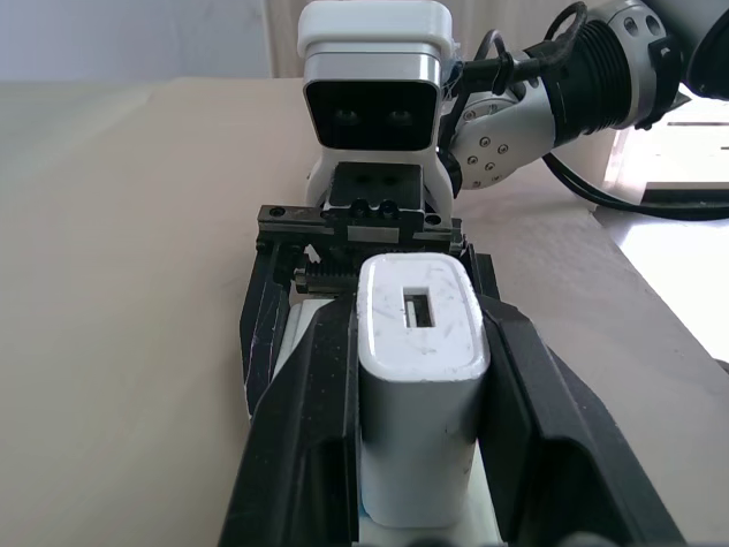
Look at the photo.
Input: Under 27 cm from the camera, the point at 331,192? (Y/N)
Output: Y.
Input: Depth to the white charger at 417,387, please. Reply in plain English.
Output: Its depth is about 7.1 cm.
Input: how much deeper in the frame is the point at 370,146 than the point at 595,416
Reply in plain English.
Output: 10.3 cm.
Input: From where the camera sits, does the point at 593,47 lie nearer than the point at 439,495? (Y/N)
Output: N.
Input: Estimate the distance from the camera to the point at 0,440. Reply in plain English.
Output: Maybe 17.2 cm.
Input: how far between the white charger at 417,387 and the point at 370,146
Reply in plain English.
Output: Straight line: 11.3 cm.
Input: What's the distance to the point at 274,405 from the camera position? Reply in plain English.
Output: It's about 6.4 cm away.
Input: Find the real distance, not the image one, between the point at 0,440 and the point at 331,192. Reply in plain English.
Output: Around 15.8 cm.
